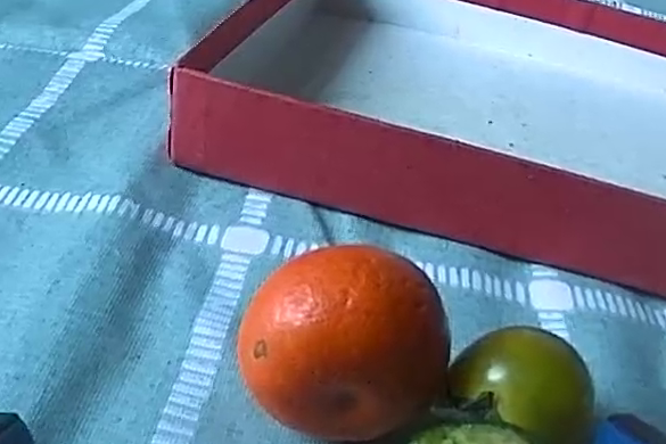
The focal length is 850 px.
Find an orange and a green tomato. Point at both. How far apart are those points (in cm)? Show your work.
Orange: pixel (343, 335), depth ≈ 16.3 cm
Green tomato: pixel (540, 386), depth ≈ 16.9 cm
Difference in the image plane ≈ 4.3 cm
Depth difference = 16.9 - 16.3 = 0.6 cm
Distance = √(difference in the image plane² + depth difference²) = √(4.3² + 0.6²) = 4.3 cm
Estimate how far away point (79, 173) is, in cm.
26.1
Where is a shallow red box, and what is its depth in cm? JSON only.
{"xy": [533, 123], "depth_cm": 33.3}
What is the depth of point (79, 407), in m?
0.18
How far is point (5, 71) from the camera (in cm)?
31.4
